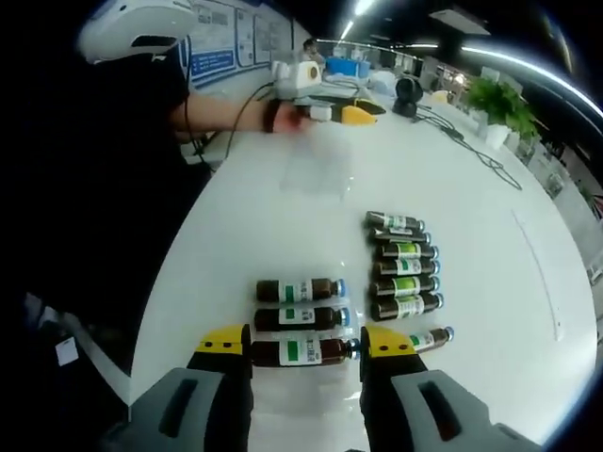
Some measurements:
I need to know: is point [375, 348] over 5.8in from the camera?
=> nope
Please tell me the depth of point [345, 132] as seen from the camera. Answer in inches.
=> 15.0in
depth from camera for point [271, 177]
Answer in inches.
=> 10.5in
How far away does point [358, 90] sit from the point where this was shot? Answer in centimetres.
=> 57.5cm
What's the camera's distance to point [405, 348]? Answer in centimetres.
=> 7.3cm
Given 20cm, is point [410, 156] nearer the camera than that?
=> nope
